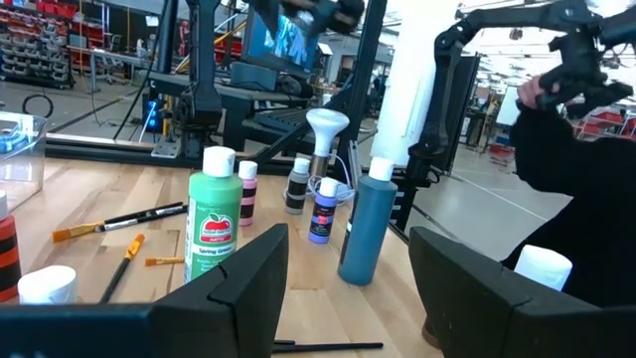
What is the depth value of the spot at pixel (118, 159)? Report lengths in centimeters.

Roughly 63.4 cm.

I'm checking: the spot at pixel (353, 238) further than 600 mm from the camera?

Nope.

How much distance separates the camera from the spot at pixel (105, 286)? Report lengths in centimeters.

Roughly 33.2 cm from the viewpoint.

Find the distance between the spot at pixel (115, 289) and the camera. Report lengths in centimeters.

Maybe 33.1 cm.

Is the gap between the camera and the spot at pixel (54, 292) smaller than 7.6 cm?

Nope.

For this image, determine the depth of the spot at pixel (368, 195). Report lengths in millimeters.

It's about 374 mm away.

